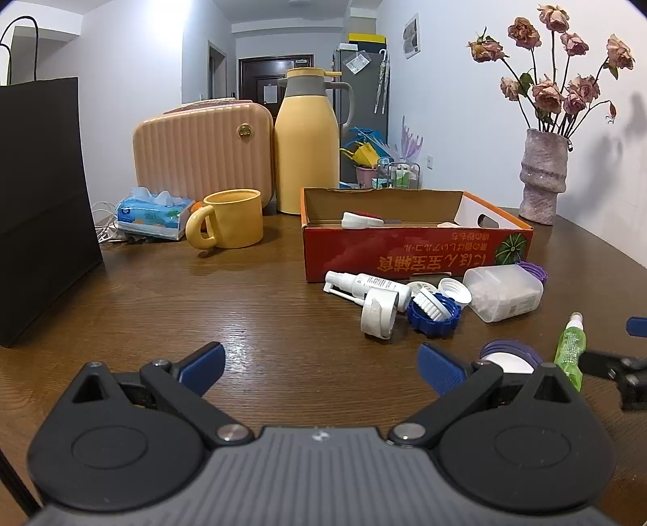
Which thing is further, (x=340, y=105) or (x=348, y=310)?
(x=340, y=105)

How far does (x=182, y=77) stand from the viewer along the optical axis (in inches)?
84.43

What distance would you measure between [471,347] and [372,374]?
10.3 cm

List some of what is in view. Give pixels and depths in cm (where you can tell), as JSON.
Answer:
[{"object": "blue cap", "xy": [434, 328], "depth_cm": 26.3}, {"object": "yellow jug", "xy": [307, 141], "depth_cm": 55.5}, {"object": "black paper bag", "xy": [40, 202]}, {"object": "white spray bottle", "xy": [364, 283]}, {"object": "tissue pack", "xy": [152, 212], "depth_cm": 46.7}, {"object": "green spray bottle", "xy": [571, 348], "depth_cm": 19.5}]

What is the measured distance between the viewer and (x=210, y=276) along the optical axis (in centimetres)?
38.5

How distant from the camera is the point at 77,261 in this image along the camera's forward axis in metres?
0.363

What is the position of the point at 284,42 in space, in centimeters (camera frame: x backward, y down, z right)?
(-367.6, -352.1, -59.4)

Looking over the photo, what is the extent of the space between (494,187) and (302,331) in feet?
4.167

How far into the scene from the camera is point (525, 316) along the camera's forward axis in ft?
0.959

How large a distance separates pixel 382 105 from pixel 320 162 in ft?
8.876

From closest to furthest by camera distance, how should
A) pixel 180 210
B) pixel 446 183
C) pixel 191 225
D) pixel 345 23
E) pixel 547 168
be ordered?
pixel 191 225
pixel 180 210
pixel 547 168
pixel 446 183
pixel 345 23

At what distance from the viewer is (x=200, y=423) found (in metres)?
0.061

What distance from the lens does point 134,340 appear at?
0.260 m

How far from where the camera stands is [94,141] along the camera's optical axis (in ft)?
7.351

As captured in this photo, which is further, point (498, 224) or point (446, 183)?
point (446, 183)

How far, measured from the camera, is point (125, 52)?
188.1 cm

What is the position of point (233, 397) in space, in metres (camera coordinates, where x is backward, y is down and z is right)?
(-0.209, 0.097, -0.068)

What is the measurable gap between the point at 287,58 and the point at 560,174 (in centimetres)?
460.7
